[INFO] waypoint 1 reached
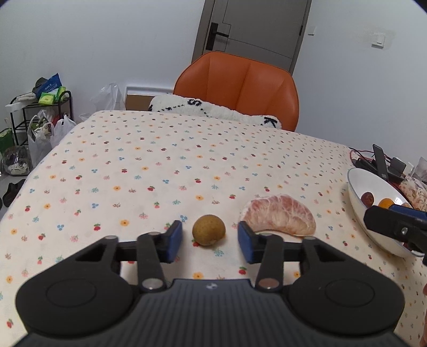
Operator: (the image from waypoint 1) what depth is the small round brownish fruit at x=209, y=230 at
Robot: That's 155 mm.
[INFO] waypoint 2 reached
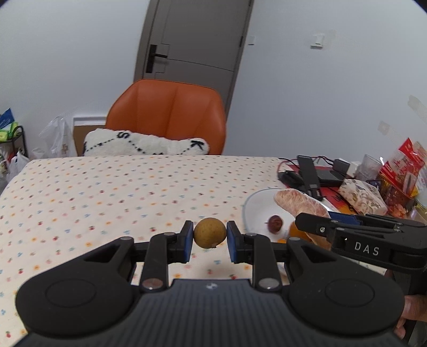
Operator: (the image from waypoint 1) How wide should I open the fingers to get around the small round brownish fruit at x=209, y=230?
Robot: About 28 mm.
